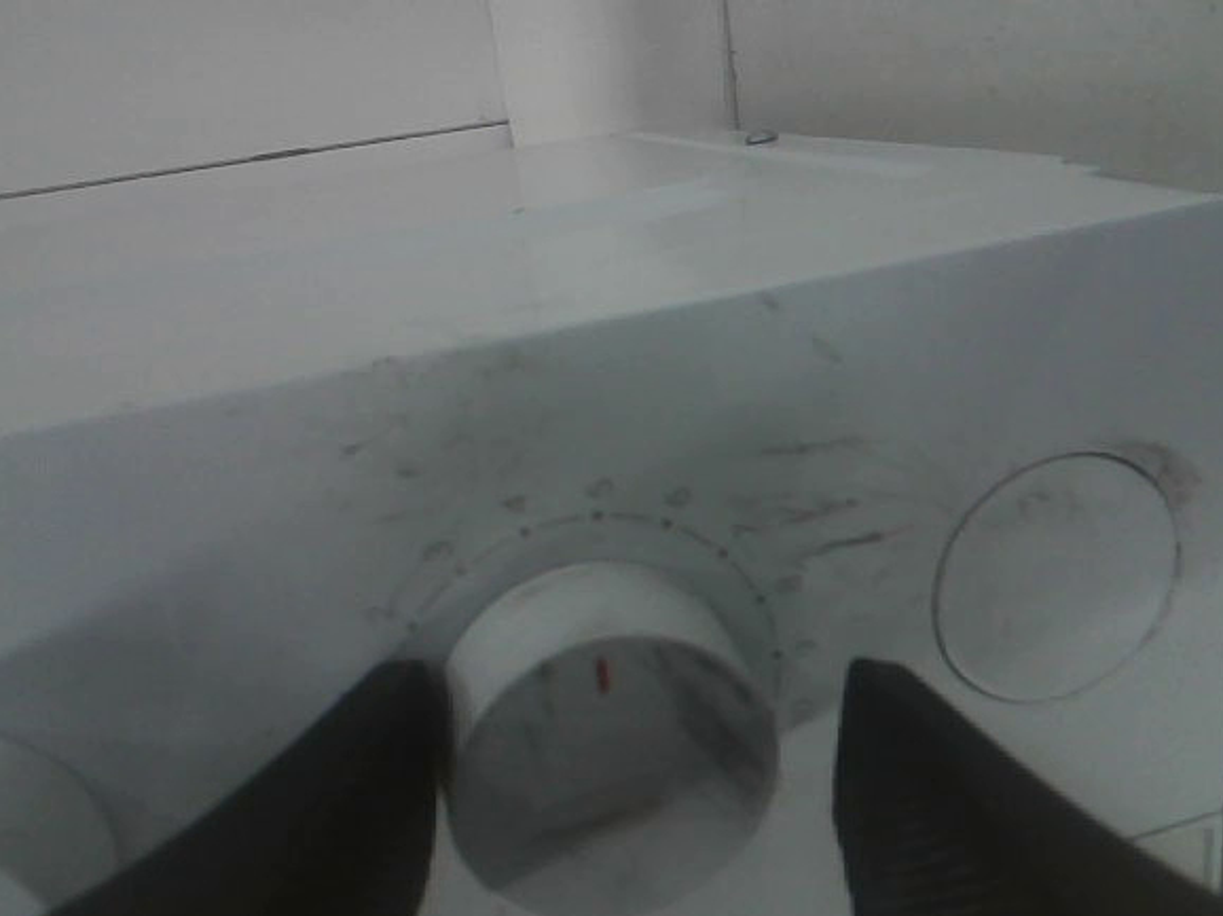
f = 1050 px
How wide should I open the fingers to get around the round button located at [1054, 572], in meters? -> Maybe 0.035 m.
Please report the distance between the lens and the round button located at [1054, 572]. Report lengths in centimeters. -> Around 13.8 cm.
